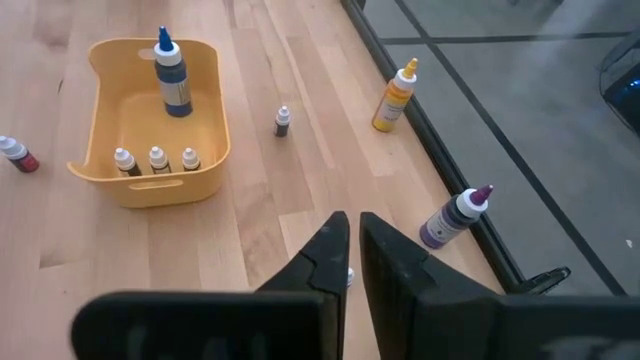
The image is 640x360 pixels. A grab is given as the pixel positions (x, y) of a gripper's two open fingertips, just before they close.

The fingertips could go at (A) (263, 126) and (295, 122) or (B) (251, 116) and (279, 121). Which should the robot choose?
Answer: A

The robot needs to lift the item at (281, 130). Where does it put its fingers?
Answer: [[267, 125], [295, 130]]

